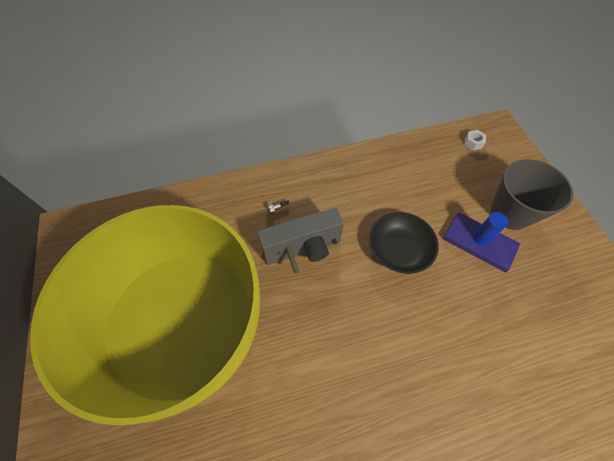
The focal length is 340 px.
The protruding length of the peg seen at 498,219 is 4cm.
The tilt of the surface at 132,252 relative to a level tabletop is 78°.
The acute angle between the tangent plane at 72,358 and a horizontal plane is 80°.
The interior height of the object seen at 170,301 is 9cm.
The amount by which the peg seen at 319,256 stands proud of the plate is 2cm.
